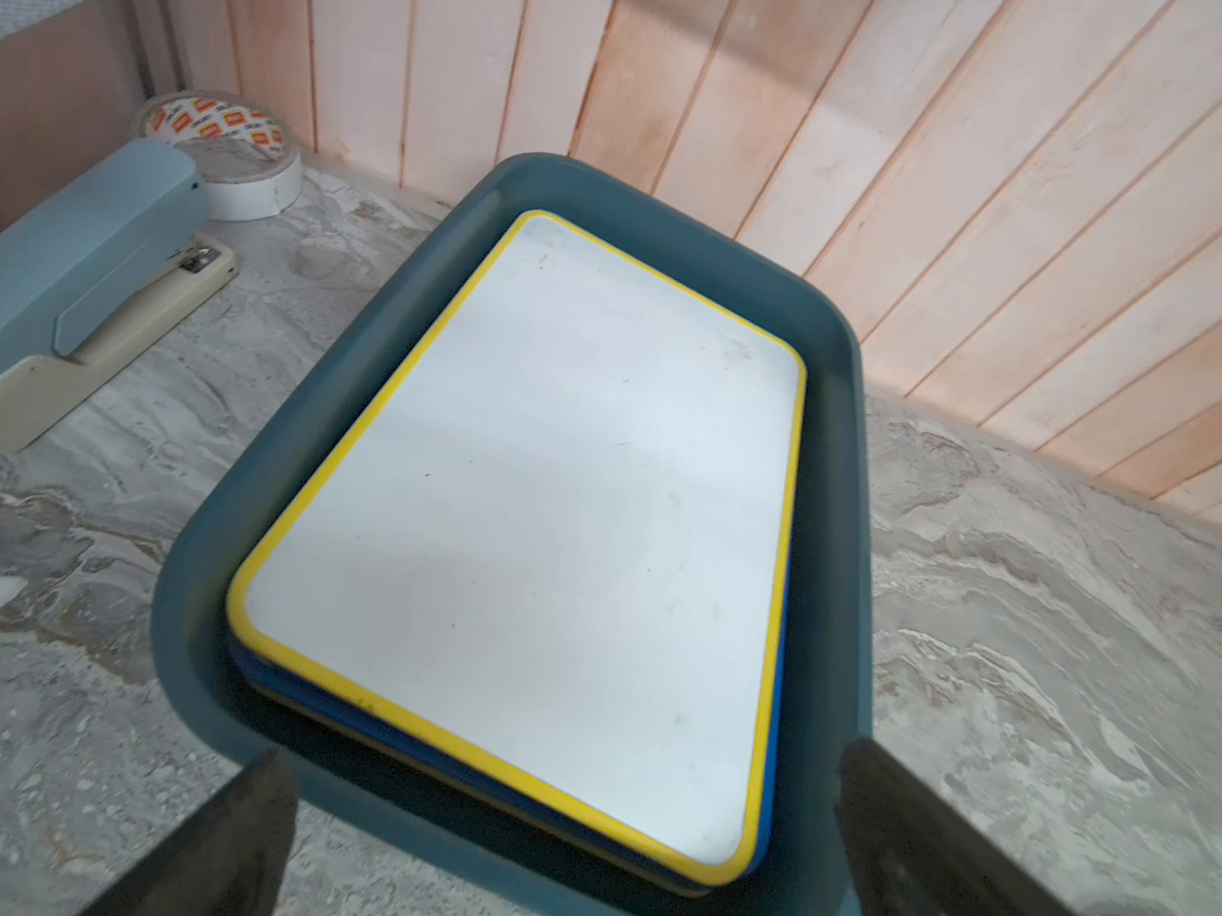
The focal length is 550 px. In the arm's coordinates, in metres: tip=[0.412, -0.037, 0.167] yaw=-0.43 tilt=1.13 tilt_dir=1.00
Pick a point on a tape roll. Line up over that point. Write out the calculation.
Tape roll: at (229, 159)
Spot straight below the gripper: (451, 835)
Gap right in the image ≈ -0.185 m
Gap up in the image ≈ 0.332 m
Image right, in the arm's axes = (cos(yaw), sin(yaw)) = (cos(-0.43), sin(-0.43)) = (0.909, -0.417)
Image up, in the arm's axes = (-sin(yaw), cos(yaw)) = (0.417, 0.909)
Move = gap right × image right + gap up × image up = -0.185 × (0.909, -0.417) + 0.332 × (0.417, 0.909) = (-0.030, 0.379) m
Goal = tip + move = (0.412, -0.037) + (-0.030, 0.379) = (0.382, 0.342) m
Length of the move = √((-0.030)² + 0.379²) = 0.380 m
Lined up already (within 0.02 m)? 0.380 ≥ 0.02, so no
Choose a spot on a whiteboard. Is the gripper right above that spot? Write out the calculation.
Whiteboard: at (527, 527)
Spot straight below the gripper: (451, 835)
Gap right in the image ≈ 0.014 m
Gap up in the image ≈ 0.104 m
Image right, in the arm's axes = (cos(yaw), sin(yaw)) = (cos(-0.43), sin(-0.43)) = (0.909, -0.417)
Image up, in the arm's axes = (-sin(yaw), cos(yaw)) = (0.417, 0.909)
Move = gap right × image right + gap up × image up = 0.014 × (0.909, -0.417) + 0.104 × (0.417, 0.909) = (0.056, 0.089) m
Goal = tip + move = (0.412, -0.037) + (0.056, 0.089) = (0.468, 0.052) m
Length of the move = √(0.056² + 0.089²) = 0.105 m
Lined up (within 0.02 m)? 0.105 ≥ 0.02, so no
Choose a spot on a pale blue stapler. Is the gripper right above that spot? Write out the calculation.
Pale blue stapler: at (48, 297)
Spot straight below the gripper: (451, 835)
Gap right in the image ≈ -0.195 m
Gap up in the image ≈ 0.169 m
Image right, in the arm's axes = (cos(yaw), sin(yaw)) = (cos(-0.43), sin(-0.43)) = (0.909, -0.417)
Image up, in the arm's axes = (-sin(yaw), cos(yaw)) = (0.417, 0.909)
Move = gap right × image right + gap up × image up = -0.195 × (0.909, -0.417) + 0.169 × (0.417, 0.909) = (-0.107, 0.235) m
Goal = tip + move = (0.412, -0.037) + (-0.107, 0.235) = (0.305, 0.198) m
Length of the move = √((-0.107)² + 0.235²) = 0.258 m
Lined up (within 0.02 m)? 0.258 ≥ 0.02, so no
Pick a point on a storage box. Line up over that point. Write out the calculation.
Storage box: at (829, 459)
Spot straight below the gripper: (451, 835)
Gap right in the image ≈ 0.177 m
Gap up in the image ≈ 0.160 m
Image right, in the arm's axes = (cos(yaw), sin(yaw)) = (cos(-0.43), sin(-0.43)) = (0.909, -0.417)
Image up, in the arm's axes = (-sin(yaw), cos(yaw)) = (0.417, 0.909)
Move = gap right × image right + gap up × image up = 0.177 × (0.909, -0.417) + 0.160 × (0.417, 0.909) = (0.228, 0.072) m
Goal = tip + move = (0.412, -0.037) + (0.228, 0.072) = (0.640, 0.035) m
Length of the move = √(0.228² + 0.072²) = 0.239 m
Lined up already (within 0.02 m)? 0.239 ≥ 0.02, so no
